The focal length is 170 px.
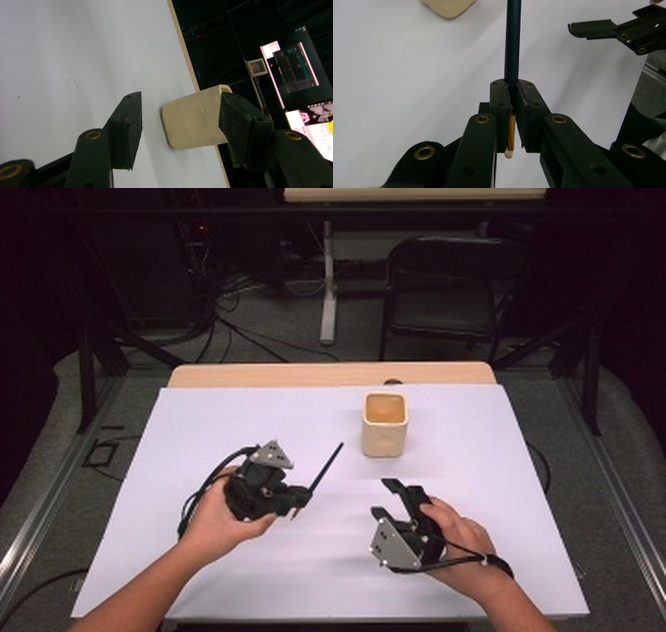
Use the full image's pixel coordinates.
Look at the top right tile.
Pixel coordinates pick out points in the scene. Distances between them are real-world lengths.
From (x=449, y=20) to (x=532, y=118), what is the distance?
254 mm

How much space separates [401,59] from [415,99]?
0.067 m

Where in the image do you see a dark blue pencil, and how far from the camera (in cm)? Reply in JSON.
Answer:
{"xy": [513, 43], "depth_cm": 11.8}

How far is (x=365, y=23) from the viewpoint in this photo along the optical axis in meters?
0.256

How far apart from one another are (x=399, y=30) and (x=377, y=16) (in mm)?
45

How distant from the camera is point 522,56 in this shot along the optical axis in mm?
266

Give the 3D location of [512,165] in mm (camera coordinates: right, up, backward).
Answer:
(16, -86, -205)

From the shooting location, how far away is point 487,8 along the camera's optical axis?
0.967 feet

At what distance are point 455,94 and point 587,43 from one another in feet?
0.777

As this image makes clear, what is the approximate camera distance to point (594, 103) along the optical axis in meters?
0.250

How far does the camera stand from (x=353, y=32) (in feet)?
0.814

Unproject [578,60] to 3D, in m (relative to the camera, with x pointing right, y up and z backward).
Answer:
(0.129, 0.056, -0.276)

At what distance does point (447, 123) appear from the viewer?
0.704 ft

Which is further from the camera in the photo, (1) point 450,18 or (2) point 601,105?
(1) point 450,18

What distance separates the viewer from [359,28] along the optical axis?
251 mm

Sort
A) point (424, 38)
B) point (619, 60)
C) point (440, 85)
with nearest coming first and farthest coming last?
point (440, 85) < point (424, 38) < point (619, 60)

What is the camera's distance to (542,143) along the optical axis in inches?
3.25

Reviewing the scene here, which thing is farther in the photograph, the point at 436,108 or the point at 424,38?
the point at 424,38
